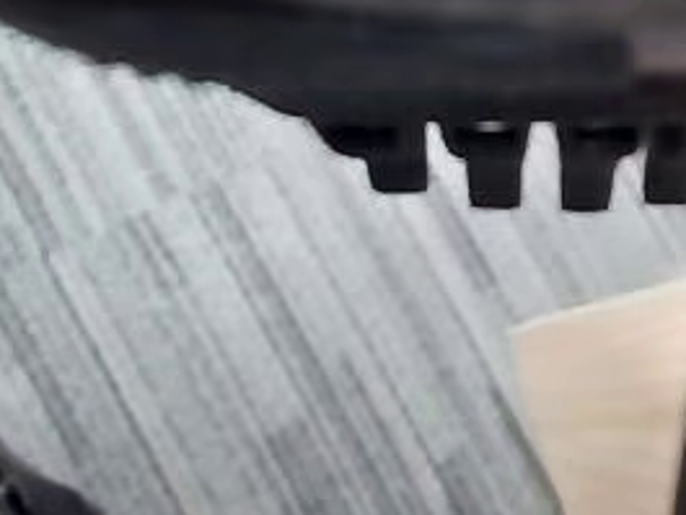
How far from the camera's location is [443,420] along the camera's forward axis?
503 millimetres

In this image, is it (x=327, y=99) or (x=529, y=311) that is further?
(x=529, y=311)

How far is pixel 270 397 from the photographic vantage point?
1.614 feet

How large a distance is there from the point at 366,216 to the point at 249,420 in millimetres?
142

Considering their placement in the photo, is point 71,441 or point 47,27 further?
point 71,441

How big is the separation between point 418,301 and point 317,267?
6.8 centimetres

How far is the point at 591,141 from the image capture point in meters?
0.10

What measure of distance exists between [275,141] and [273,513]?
22.5cm

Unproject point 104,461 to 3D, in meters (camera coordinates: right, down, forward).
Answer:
(-0.124, 0.111, 0.478)

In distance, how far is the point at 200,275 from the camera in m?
0.50

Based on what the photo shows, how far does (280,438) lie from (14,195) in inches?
7.97

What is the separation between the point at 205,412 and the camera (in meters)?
0.49

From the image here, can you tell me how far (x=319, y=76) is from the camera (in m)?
0.07

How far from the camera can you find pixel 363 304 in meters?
0.51

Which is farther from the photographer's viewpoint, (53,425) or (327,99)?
(53,425)

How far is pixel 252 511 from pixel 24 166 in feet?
0.77

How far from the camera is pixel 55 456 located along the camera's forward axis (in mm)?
477

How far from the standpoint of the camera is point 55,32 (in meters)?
0.07

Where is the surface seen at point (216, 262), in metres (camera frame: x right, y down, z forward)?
(-0.073, 0.003, 0.500)

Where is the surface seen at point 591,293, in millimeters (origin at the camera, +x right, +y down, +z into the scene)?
(174, 29, 529)
